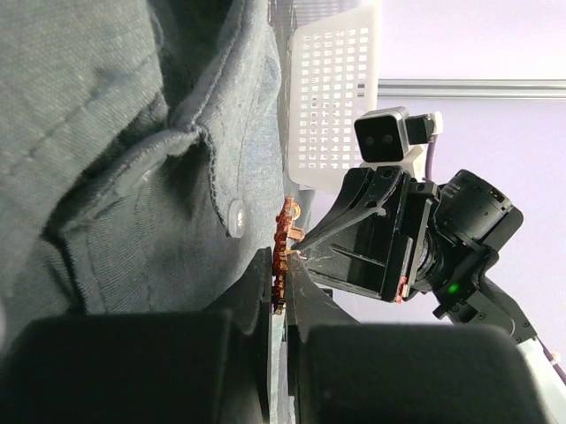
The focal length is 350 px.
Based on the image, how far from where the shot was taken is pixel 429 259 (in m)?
0.29

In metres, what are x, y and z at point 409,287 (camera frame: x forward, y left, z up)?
(0.251, -0.091, -0.053)

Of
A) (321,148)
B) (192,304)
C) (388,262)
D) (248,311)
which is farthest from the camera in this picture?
(321,148)

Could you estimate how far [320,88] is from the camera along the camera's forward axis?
419 mm

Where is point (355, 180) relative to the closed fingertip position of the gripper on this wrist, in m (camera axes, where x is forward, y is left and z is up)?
(0.132, -0.059, 0.047)

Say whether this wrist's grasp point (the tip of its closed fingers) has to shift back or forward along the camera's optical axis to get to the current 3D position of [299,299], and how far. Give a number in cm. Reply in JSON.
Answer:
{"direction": "back", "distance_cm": 5.9}

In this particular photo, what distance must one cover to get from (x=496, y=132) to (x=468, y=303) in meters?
0.56

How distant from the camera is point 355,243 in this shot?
246mm

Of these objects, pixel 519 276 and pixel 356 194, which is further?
pixel 519 276

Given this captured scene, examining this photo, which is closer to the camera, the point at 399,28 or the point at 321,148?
the point at 321,148

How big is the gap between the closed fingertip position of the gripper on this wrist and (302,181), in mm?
304

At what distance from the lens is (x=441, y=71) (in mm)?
660

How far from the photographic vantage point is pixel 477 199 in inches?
11.78

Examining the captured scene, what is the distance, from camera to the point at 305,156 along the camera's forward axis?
43.1 cm

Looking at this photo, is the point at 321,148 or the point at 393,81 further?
the point at 393,81

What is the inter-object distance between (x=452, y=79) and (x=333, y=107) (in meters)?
0.43

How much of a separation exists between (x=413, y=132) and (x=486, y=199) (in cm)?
8.8

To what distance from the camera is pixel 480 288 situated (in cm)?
30.9

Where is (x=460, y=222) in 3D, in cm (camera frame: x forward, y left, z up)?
(30.1, -15.5, -0.6)

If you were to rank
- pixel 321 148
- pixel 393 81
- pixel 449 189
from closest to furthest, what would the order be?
pixel 449 189, pixel 321 148, pixel 393 81

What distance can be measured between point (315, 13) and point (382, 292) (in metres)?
0.42

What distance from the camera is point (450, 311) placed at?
0.31 meters

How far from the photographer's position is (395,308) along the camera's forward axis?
74.7 cm

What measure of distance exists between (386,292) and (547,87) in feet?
2.32

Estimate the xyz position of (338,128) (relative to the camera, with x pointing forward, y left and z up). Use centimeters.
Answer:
(41.1, -6.4, 10.4)

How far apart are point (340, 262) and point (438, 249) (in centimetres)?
12.4

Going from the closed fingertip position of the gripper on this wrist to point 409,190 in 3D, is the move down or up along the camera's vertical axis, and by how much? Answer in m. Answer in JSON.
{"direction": "up", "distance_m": 0.039}
